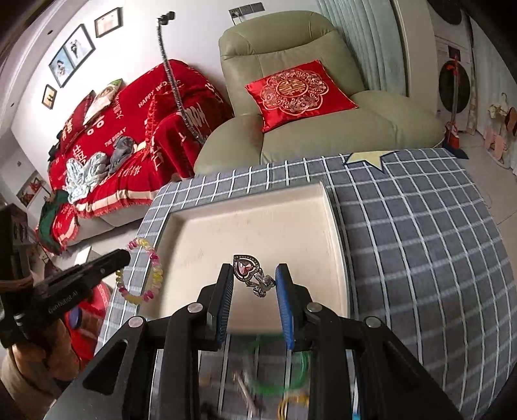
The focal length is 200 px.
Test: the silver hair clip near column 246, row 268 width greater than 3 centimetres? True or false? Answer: false
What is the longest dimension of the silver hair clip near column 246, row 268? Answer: about 3 centimetres
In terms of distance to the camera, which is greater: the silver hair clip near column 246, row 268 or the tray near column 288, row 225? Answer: the tray
